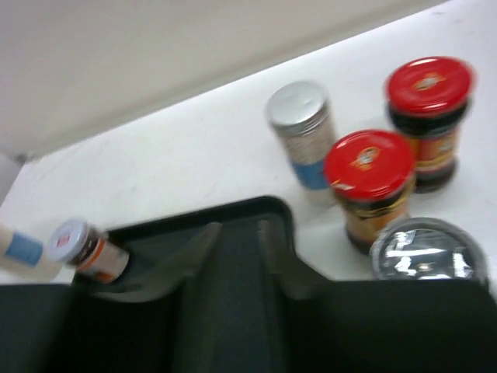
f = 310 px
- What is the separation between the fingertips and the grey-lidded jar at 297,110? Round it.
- roughly 16 cm
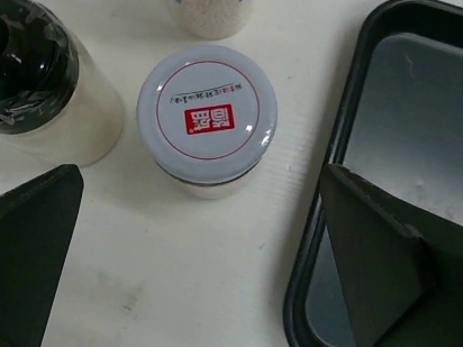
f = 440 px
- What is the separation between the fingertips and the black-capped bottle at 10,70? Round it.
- roughly 9 cm
